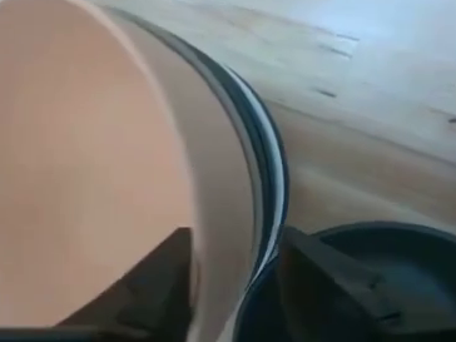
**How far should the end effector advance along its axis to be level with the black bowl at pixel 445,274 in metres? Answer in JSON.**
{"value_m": 0.10}

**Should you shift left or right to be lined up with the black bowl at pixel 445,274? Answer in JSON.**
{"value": "right"}

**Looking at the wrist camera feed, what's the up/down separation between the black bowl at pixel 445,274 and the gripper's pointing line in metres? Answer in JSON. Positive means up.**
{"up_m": -0.08}

